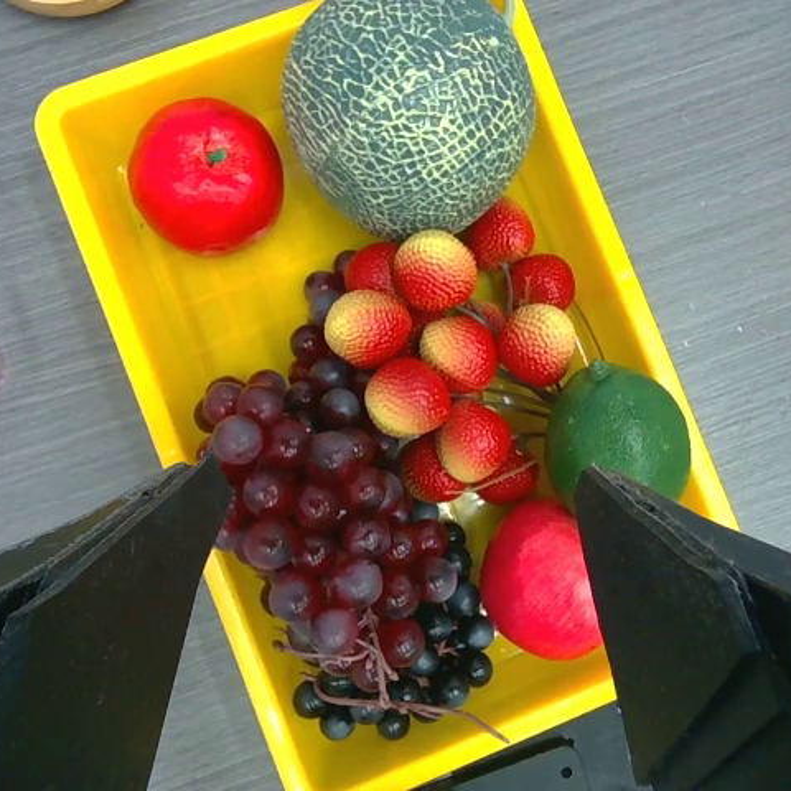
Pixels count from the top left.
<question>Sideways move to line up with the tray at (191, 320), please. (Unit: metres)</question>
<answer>To be in line with the tray at (191, 320), the fingertips should slide 0.119 metres to the left.</answer>
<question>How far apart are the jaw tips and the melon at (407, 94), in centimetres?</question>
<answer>Distance from the claw tips to the melon at (407, 94) is estimated at 17.5 centimetres.</answer>
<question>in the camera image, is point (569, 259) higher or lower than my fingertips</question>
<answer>Point (569, 259) is higher in the camera image.</answer>
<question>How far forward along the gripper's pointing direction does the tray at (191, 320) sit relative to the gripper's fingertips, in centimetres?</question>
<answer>In the pointing direction, the distance still to close between the jaws and the tray at (191, 320) is 18.5 centimetres.</answer>
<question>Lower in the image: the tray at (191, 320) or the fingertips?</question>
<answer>In the image, the fingertips appear lower than the tray at (191, 320).</answer>
